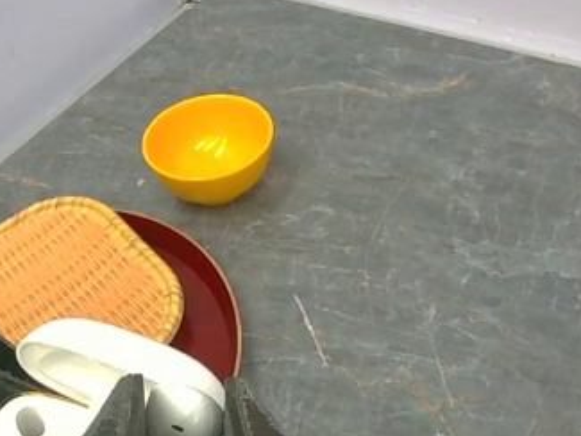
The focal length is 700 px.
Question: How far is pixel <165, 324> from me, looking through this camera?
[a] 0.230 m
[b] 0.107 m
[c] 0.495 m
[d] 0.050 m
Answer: [c]

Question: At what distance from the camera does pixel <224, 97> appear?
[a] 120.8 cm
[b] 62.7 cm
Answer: [b]

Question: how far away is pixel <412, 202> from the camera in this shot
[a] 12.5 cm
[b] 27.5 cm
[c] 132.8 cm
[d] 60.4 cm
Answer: [d]

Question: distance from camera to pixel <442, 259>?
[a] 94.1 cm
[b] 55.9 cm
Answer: [b]

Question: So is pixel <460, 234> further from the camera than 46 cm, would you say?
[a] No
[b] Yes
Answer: [b]

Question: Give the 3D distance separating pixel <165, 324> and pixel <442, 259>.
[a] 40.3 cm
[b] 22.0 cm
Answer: [b]

